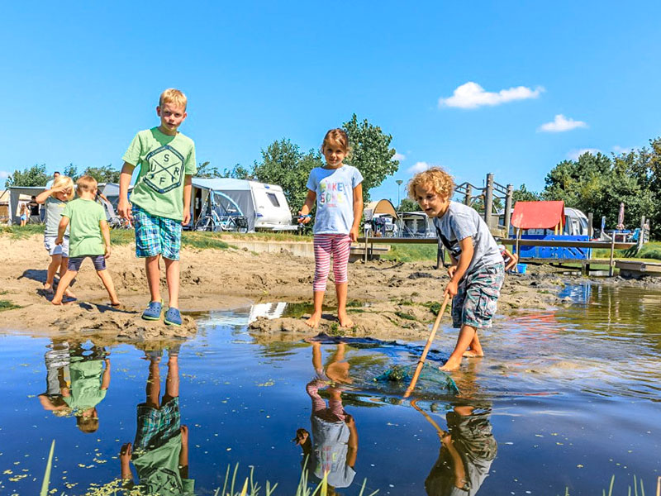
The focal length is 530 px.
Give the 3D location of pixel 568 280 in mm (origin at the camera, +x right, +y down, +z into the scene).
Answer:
(7095, 971, 15914)

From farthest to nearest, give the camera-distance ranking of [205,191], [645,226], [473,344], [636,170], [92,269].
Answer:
[636,170] > [645,226] > [205,191] > [92,269] > [473,344]

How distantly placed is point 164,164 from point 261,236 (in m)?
14.8

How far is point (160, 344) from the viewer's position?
396cm

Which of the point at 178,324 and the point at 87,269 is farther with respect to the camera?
the point at 87,269

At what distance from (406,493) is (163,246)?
11.4ft

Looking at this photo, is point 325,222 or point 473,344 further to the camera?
point 325,222

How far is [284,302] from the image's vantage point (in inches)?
297

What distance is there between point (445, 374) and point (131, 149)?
122 inches

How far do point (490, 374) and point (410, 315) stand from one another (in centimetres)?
241

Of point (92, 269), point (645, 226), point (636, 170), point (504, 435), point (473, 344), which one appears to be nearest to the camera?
point (504, 435)

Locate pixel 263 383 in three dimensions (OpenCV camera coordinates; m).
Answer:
(-0.37, 0.74, 2.94)

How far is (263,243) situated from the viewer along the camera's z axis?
662 inches

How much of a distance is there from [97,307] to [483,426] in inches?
166

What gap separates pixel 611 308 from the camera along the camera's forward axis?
325 inches

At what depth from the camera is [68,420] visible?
223cm

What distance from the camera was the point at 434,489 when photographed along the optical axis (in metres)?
1.70

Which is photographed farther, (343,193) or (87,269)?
(87,269)

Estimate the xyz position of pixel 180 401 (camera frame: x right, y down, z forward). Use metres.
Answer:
(-0.72, 0.73, 2.56)

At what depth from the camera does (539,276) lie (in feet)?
53.2

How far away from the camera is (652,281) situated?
51.9ft

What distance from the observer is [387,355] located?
3.94 m

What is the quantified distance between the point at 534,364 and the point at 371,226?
30367 millimetres
